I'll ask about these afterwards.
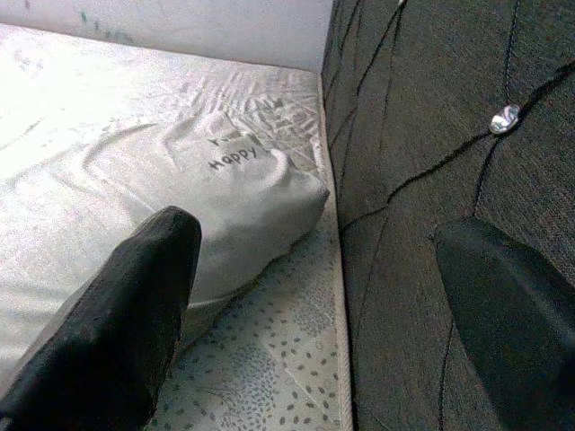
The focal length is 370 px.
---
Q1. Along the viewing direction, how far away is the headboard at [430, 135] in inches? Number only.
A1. 12.4

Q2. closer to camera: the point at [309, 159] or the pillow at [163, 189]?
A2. pillow at [163, 189]

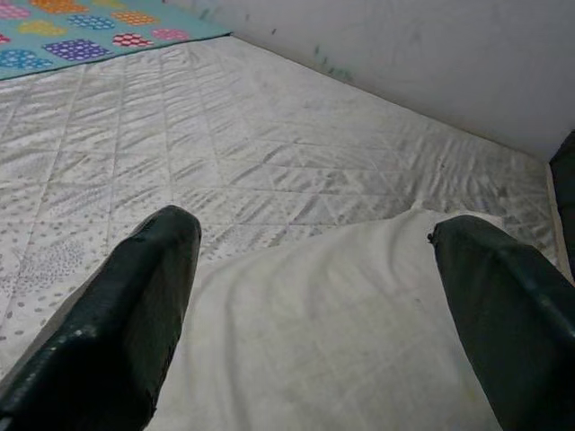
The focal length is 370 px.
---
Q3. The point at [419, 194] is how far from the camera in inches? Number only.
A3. 32.6

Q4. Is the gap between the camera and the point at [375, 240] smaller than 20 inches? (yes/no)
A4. Yes.

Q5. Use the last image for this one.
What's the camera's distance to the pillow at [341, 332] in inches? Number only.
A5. 12.4

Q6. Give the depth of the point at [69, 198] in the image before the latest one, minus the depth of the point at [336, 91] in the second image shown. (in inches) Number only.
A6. -31.9

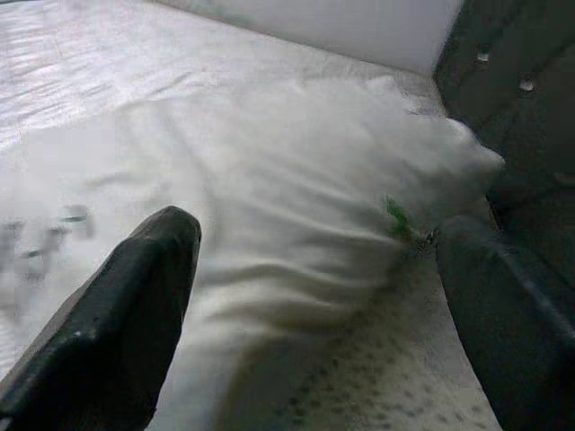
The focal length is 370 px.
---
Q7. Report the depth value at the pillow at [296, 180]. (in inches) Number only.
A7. 11.6

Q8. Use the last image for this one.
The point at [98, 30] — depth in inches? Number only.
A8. 38.1

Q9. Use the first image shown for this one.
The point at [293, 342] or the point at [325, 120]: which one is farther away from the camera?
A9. point at [325, 120]

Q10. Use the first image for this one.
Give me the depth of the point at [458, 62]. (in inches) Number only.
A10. 11.1

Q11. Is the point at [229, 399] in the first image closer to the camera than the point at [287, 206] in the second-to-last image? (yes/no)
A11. Yes.

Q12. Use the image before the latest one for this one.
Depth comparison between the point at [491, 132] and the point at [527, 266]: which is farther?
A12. point at [491, 132]

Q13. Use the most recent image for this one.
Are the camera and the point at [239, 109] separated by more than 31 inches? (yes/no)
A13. No.

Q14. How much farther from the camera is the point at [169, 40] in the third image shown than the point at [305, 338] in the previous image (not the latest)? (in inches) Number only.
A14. 28.3

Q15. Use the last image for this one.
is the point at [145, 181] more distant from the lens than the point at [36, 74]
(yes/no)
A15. No.

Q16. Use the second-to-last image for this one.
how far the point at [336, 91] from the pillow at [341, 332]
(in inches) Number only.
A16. 40.3

